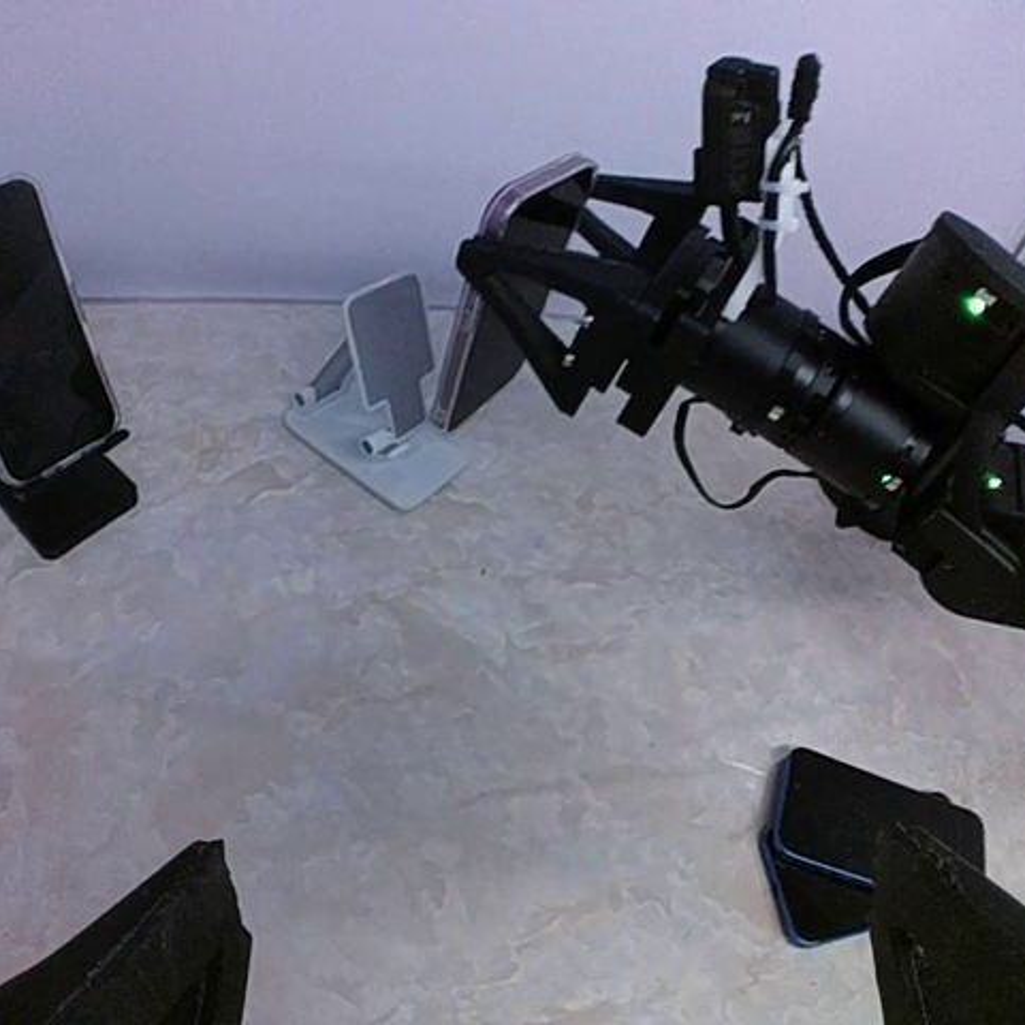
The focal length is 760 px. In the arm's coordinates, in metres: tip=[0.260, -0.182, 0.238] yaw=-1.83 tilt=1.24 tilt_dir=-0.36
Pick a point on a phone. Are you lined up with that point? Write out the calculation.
Phone: pixel (485, 353)
Spot straight below the gripper: (390, 1023)
Offset right in the picture ≈ 0.000 m
Offset up in the picture ≈ 0.269 m
Picture right, in the arm's axes = (cos(yaw), sin(yaw)) = (cos(-1.83), sin(-1.83)) = (-0.256, -0.967)
Picture up, in the arm's axes = (-sin(yaw), cos(yaw)) = (0.967, -0.256)
Move = offset right × picture right + offset up × picture up = 0.000 × (-0.256, -0.967) + 0.269 × (0.967, -0.256) = (0.260, -0.069) m
Target = tip + move = (0.260, -0.182) + (0.260, -0.069) = (0.520, -0.251) m
Length of the move = √(0.260² + (-0.069)²) = 0.269 m
Lined up (within 0.02 m)? 0.269 ≥ 0.02, so no
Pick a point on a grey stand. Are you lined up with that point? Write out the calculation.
Grey stand: pixel (385, 393)
Spot straight below the gripper: (390, 1023)
Offset right in the picture ≈ -0.045 m
Offset up in the picture ≈ 0.314 m
Picture right, in the arm's axes = (cos(yaw), sin(yaw)) = (cos(-1.83), sin(-1.83)) = (-0.256, -0.967)
Picture up, in the arm's axes = (-sin(yaw), cos(yaw)) = (0.967, -0.256)
Move = offset right × picture right + offset up × picture up = -0.045 × (-0.256, -0.967) + 0.314 × (0.967, -0.256) = (0.315, -0.037) m
Target = tip + move = (0.260, -0.182) + (0.315, -0.037) = (0.575, -0.219) m
Length of the move = √(0.315² + (-0.037)²) = 0.317 m
Lined up (within 0.02 m)? 0.317 ≥ 0.02, so no
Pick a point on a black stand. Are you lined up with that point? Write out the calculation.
Black stand: pixel (56, 502)
Spot straight below the gripper: (390, 1023)
Offset right in the picture ≈ -0.222 m
Offset up in the picture ≈ 0.232 m
Picture right, in the arm's axes = (cos(yaw), sin(yaw)) = (cos(-1.83), sin(-1.83)) = (-0.256, -0.967)
Picture up, in the arm's axes = (-sin(yaw), cos(yaw)) = (0.967, -0.256)
Move = offset right × picture right + offset up × picture up = -0.222 × (-0.256, -0.967) + 0.232 × (0.967, -0.256) = (0.281, 0.155) m
Target = tip + move = (0.260, -0.182) + (0.281, 0.155) = (0.541, -0.027) m
Length of the move = √(0.281² + 0.155²) = 0.321 m
Lined up (within 0.02 m)? 0.321 ≥ 0.02, so no
